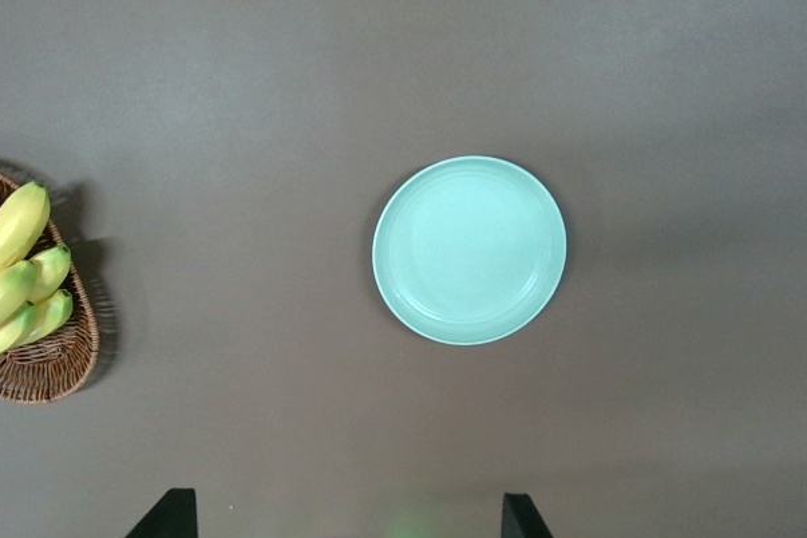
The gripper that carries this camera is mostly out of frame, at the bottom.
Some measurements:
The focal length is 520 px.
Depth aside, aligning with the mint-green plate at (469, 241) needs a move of 4.0 in right and 4.7 in up.
